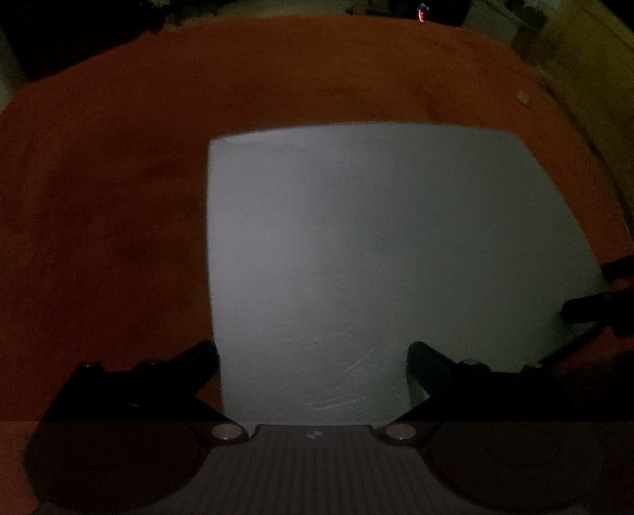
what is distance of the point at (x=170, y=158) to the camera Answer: 317 millimeters
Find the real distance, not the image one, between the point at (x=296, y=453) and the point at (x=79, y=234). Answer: 352 millimeters
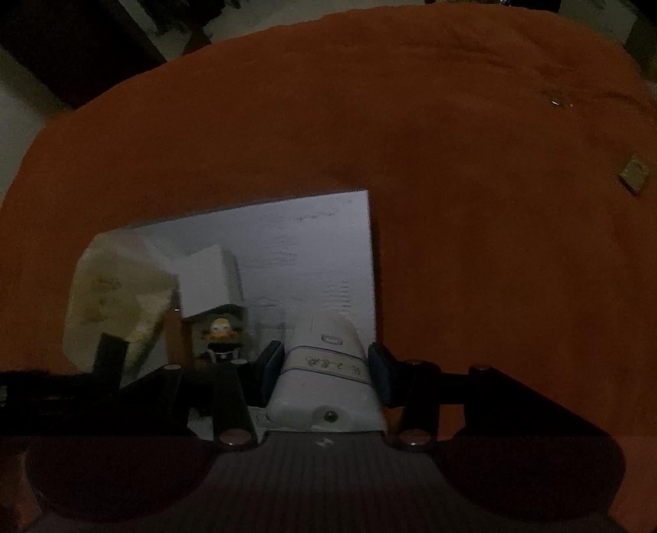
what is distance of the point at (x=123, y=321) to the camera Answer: 287 millimeters
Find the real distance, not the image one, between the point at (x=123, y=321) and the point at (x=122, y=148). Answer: 355 millimeters
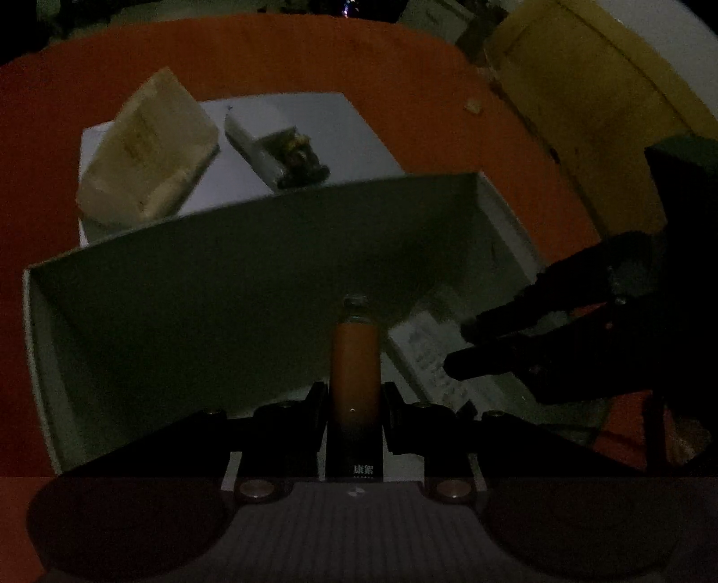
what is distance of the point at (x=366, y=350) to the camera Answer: 142 millimeters
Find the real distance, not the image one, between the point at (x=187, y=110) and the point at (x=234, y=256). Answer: 173 millimeters
